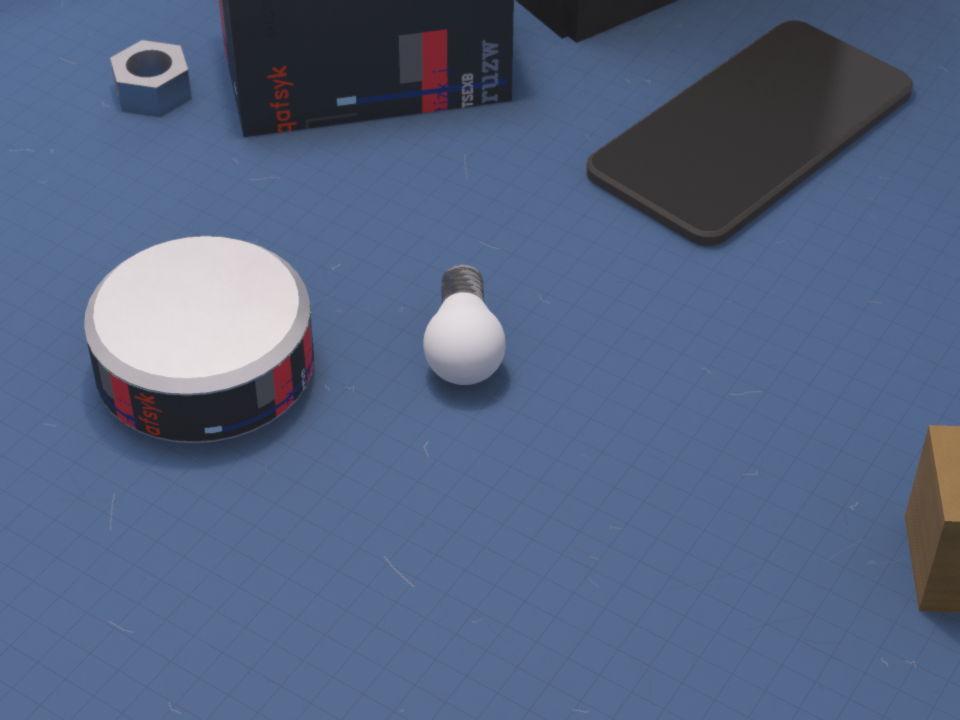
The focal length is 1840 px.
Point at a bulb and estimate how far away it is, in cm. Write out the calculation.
Location: (464, 330)
Edges: (434, 316), (504, 337)
Size in the image = √((504 − 434)² + (337 − 316)²) = 73 px
Physical size ≈ 2.8 cm
Distance = focal length × physical size ÷ size in the image = 1840 × 2.8 ÷ 73 = 70.6 cm
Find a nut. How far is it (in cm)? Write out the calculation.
Location: (151, 78)
Edges: (115, 84), (187, 72)
Size in the image = √((187 − 115)² + (84 − 72)²) = 73 px
Physical size ≈ 3.2 cm
Distance = focal length × physical size ÷ size in the image = 1840 × 3.2 ÷ 73 = 80.7 cm
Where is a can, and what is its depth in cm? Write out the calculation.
Location: (200, 339)
Edges: (91, 361), (310, 317)
Size in the image = √((310 − 91)² + (361 − 317)²) = 223 px
Physical size ≈ 8.3 cm
Distance = focal length × physical size ÷ size in the image = 1840 × 8.3 ÷ 223 = 68.5 cm
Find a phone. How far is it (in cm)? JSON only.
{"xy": [748, 132], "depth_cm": 81.1}
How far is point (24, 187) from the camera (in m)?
0.795
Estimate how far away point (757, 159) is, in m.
0.797
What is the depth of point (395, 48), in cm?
80.3
